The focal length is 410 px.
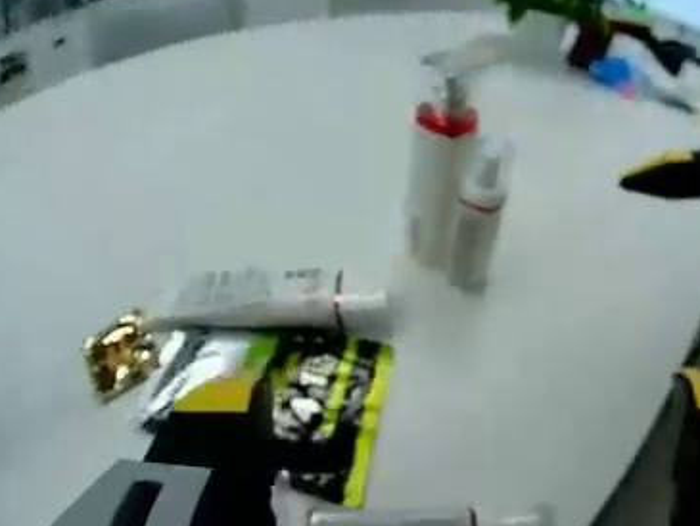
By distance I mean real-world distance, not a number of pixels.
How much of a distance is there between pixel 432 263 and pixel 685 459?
275mm

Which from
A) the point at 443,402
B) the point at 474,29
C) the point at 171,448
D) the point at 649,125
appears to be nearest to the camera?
the point at 171,448

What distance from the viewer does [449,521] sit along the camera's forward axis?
0.556 feet

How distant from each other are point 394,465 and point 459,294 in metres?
0.150

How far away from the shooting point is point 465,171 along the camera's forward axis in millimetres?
280

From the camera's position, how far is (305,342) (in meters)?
0.283

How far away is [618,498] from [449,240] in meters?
0.230

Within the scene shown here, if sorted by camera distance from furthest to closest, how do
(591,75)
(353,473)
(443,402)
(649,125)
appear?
(591,75) > (649,125) > (443,402) > (353,473)

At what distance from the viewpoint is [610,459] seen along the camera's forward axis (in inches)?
7.89

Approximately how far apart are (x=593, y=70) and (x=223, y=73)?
821 millimetres

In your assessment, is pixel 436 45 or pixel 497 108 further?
pixel 436 45

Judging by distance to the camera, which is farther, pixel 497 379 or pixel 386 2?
pixel 386 2

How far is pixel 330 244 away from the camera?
36.1 cm

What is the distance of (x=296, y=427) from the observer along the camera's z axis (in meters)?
0.236

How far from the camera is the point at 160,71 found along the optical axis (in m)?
0.737

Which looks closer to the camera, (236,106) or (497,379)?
(497,379)

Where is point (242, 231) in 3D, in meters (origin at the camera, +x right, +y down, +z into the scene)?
(-0.102, -0.027, 0.375)

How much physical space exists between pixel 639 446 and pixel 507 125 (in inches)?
19.05

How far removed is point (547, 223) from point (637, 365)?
0.179 metres

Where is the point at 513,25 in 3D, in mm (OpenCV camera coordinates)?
(376, -581, 817)

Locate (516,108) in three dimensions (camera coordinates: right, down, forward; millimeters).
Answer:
(269, -255, 596)

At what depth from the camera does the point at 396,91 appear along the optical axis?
63.1cm

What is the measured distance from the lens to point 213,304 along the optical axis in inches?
11.27
